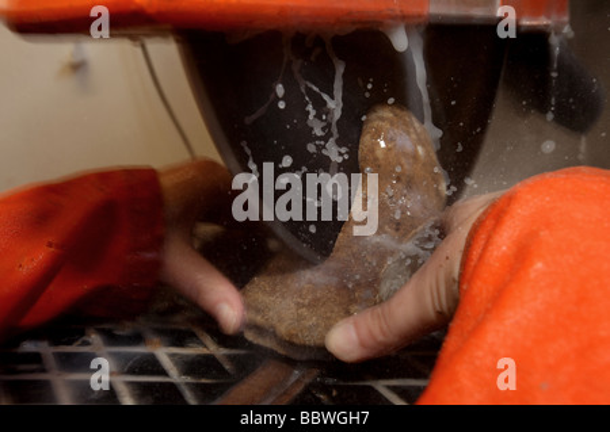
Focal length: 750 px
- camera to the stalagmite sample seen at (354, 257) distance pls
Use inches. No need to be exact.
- Around 18 inches.
